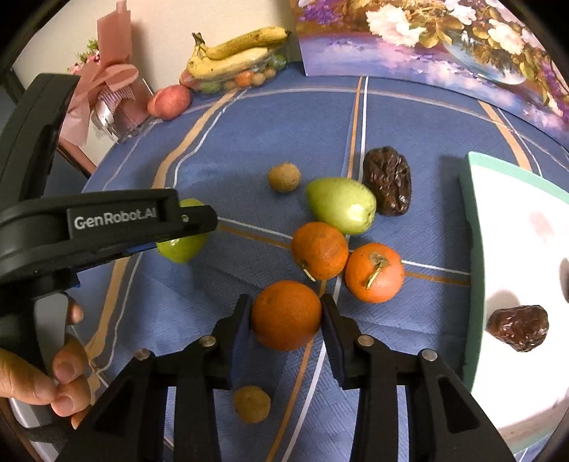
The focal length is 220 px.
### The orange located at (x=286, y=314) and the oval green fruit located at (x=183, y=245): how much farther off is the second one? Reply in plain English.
3.9 centimetres, approximately.

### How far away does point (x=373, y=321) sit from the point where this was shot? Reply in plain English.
Roughly 12.1 centimetres.

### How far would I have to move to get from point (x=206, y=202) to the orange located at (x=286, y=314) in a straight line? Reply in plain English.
Around 14.6 centimetres.

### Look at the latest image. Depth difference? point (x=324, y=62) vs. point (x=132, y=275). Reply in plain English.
The gap is 5.9 centimetres.

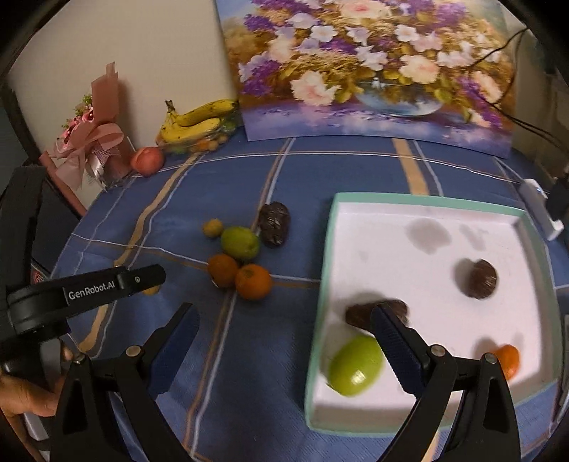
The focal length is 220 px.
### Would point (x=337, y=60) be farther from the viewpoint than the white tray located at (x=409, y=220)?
Yes

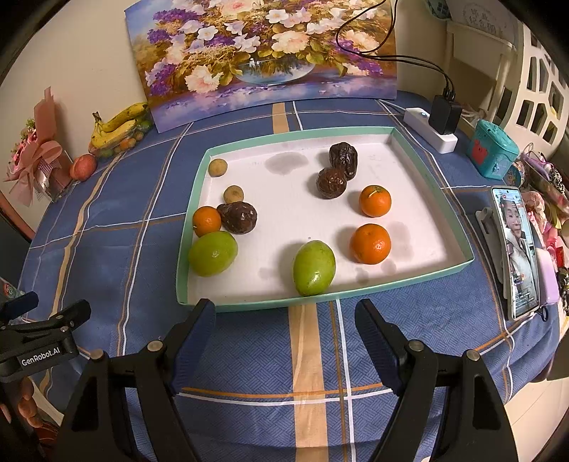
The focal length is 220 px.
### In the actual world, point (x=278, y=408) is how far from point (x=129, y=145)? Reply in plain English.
Just about 60.8 centimetres.

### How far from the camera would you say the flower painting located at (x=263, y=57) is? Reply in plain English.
32.6 centimetres or so.

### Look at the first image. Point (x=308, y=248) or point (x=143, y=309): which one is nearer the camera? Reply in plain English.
That's point (x=308, y=248).

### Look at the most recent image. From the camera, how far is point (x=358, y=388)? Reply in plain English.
14.3 centimetres.

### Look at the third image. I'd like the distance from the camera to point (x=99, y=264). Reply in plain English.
Close to 24.4 centimetres.

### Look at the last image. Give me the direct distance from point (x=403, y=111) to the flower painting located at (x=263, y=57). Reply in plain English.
My estimate is 31.5 centimetres.

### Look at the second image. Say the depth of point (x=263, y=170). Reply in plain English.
Estimated at 33.6 centimetres.

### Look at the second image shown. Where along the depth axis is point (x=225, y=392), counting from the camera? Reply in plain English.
That's 16.1 centimetres.

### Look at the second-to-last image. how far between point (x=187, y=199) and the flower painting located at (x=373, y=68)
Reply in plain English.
39.6 centimetres or so.

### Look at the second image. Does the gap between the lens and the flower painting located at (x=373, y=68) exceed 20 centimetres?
Yes

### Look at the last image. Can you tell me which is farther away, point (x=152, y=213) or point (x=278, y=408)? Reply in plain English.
Point (x=152, y=213) is further away.

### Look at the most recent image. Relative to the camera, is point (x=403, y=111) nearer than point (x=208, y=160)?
No

